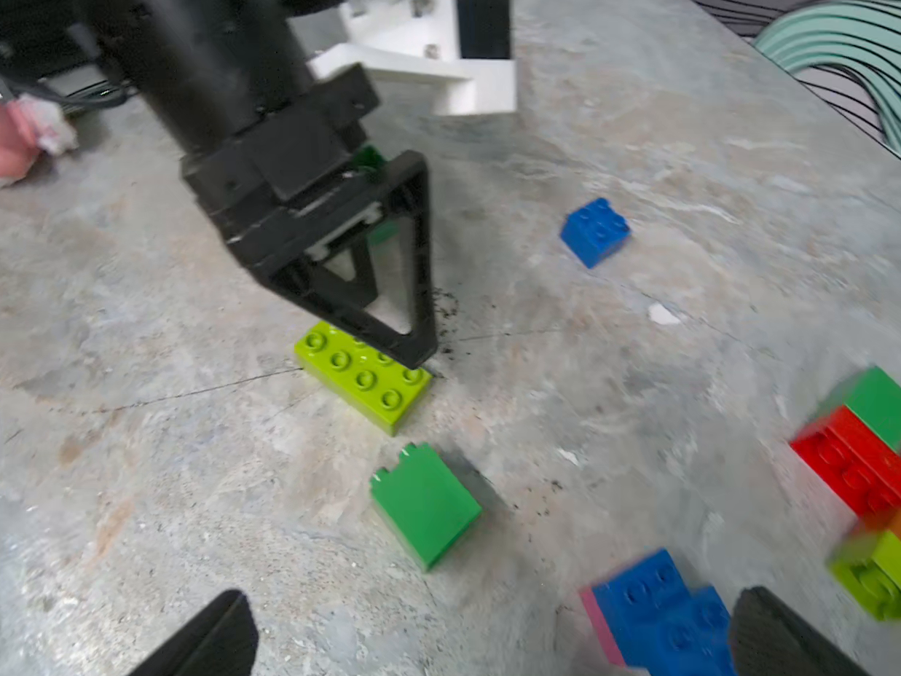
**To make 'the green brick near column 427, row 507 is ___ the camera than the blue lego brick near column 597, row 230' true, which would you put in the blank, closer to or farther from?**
Closer to.

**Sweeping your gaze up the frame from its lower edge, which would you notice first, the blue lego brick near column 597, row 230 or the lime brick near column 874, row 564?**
The lime brick.

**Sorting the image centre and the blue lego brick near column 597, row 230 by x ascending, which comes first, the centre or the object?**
The centre.

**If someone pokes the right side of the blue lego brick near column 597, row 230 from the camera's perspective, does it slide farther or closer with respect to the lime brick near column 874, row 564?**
Farther.

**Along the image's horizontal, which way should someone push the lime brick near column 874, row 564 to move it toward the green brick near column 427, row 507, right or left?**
Left.

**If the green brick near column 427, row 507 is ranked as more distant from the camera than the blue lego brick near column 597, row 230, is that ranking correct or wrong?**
Wrong.

